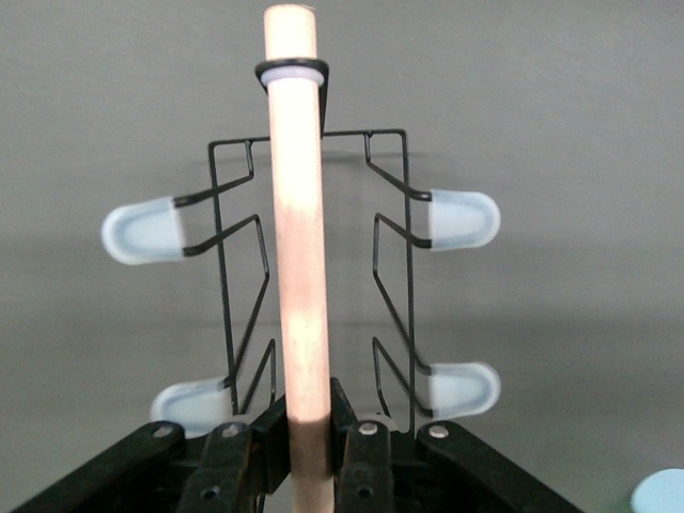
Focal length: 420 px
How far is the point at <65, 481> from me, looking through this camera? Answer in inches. Its depth is about 3.7in.
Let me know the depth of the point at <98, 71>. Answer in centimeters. 32.0cm.
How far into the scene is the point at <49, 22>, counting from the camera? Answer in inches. 12.2in from the camera.
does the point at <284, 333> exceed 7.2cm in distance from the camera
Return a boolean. True
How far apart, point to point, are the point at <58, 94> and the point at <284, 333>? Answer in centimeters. Approximately 32.7cm.
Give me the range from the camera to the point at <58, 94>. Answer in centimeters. Estimated at 32.3cm.
